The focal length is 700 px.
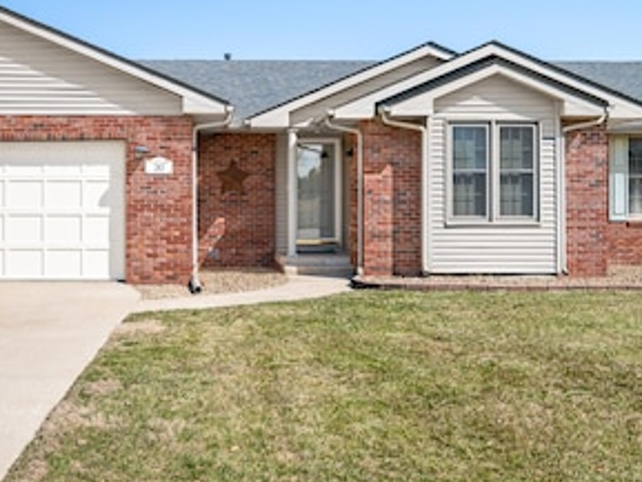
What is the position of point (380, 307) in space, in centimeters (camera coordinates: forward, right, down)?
(968, 76, 88)

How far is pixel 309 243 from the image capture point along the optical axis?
16.4 metres

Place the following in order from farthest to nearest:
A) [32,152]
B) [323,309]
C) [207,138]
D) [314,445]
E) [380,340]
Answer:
[207,138] → [32,152] → [323,309] → [380,340] → [314,445]

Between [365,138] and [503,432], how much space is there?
7.72 meters

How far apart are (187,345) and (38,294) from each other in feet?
13.8

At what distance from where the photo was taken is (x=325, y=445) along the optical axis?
15.0ft

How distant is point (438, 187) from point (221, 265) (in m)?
4.92

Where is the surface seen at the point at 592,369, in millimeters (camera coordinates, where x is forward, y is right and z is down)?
(6670, 2354, 1123)

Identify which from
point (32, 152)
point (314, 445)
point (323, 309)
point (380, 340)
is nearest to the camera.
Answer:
point (314, 445)

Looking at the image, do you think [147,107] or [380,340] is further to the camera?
[147,107]

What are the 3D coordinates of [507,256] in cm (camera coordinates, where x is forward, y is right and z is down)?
(1237, 308, 23)

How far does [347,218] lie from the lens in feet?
50.1

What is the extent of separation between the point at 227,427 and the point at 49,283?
24.8 ft

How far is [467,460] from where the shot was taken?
443cm

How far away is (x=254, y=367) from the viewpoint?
6401 mm

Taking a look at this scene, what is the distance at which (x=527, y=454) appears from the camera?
4592 mm

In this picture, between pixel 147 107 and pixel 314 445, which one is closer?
pixel 314 445

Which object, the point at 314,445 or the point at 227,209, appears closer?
the point at 314,445

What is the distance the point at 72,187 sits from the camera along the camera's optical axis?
11.4 meters

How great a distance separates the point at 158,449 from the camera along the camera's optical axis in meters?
4.34

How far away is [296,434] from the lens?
4737 mm

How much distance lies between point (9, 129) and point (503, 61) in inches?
328

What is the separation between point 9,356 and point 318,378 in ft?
9.91
